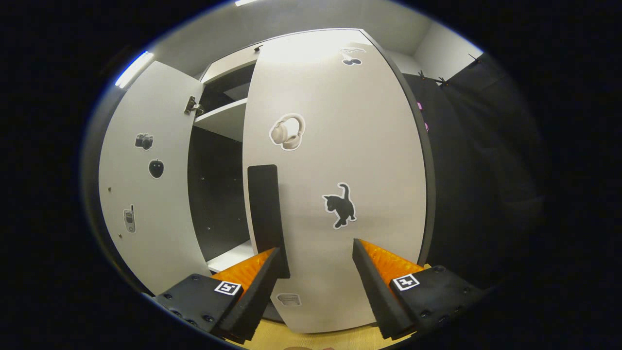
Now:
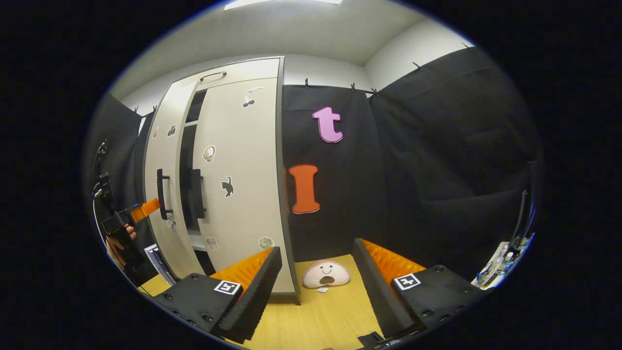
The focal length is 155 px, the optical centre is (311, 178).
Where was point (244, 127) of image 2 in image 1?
[358, 96]
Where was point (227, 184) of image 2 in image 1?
[339, 196]
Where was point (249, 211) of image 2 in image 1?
[377, 241]
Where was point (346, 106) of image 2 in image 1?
[422, 95]
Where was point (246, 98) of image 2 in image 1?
[345, 56]
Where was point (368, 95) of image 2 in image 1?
[438, 84]
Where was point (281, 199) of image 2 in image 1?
[427, 218]
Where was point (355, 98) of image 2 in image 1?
[429, 86]
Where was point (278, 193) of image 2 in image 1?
[425, 209]
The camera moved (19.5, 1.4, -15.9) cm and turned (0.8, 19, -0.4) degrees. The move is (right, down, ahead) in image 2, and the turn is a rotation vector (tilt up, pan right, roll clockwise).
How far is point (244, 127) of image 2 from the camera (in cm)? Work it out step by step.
Same point in image 1: (358, 96)
Lens distortion: too large to triangulate
Depth by eye ≈ 39.1 cm
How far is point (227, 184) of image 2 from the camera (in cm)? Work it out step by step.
Same point in image 1: (339, 196)
Lens distortion: too large to triangulate
Depth by eye ≈ 37.8 cm
